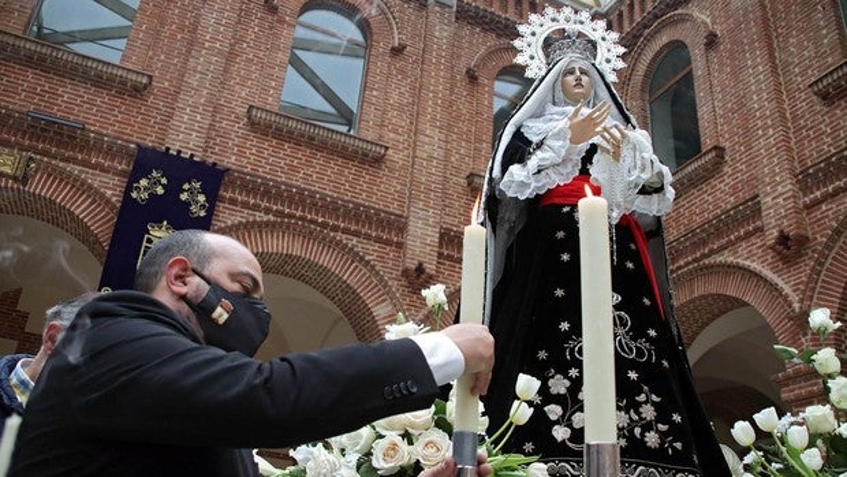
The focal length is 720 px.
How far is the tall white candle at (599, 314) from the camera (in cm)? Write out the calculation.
Edge pixels: (589, 187), (599, 444)
Real span ≈ 39.7 cm
Apparent span = √((599 - 589)² + (444 - 187)²) = 257 px
Distance = focal length × real span / apparent span = 720 × 39.7 / 257 = 111.2 cm
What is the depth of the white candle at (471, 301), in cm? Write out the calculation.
Edge pixels: (475, 200), (465, 431)
Real span ≈ 38.0 cm
Apparent span = √((475 - 465)² + (431 - 200)²) = 231 px
Distance = focal length × real span / apparent span = 720 × 38.0 / 231 = 118.4 cm
